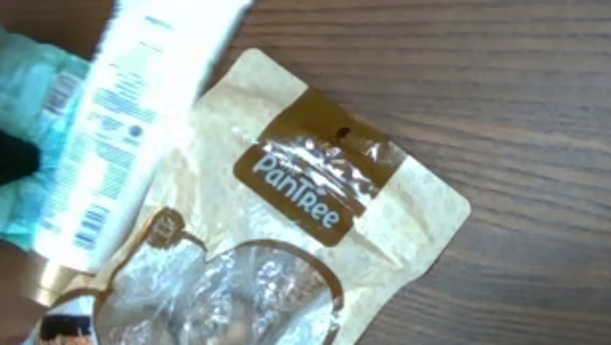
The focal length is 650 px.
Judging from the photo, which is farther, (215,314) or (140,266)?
(140,266)

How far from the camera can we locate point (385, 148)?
353 millimetres

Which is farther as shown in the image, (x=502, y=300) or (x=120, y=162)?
(x=120, y=162)

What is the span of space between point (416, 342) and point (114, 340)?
176 millimetres

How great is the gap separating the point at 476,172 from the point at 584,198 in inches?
2.19

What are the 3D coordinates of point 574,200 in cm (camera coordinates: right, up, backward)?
(13.6, -1.4, -31.8)

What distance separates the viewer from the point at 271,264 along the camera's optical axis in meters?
0.34

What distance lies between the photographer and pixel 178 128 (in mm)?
381

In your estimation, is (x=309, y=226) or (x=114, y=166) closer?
(x=309, y=226)

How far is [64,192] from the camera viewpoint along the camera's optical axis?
39.0 centimetres

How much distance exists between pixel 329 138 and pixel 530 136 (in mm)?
107

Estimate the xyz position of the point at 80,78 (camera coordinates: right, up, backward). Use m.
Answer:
(-0.135, 0.056, -0.401)

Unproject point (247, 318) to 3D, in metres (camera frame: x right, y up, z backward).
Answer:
(-0.030, -0.078, -0.345)

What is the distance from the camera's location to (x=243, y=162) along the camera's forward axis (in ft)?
1.17

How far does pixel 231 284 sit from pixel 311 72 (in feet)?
0.42

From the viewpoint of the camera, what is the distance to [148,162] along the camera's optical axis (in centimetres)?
38.2

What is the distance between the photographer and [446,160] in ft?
1.13

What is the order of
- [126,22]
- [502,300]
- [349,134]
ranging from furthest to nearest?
[126,22]
[349,134]
[502,300]

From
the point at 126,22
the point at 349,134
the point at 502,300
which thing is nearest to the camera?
the point at 502,300

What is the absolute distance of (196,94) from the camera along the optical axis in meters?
0.38

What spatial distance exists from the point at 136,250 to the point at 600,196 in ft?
0.84

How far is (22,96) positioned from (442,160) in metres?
0.26

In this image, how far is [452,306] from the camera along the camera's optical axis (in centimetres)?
33.5
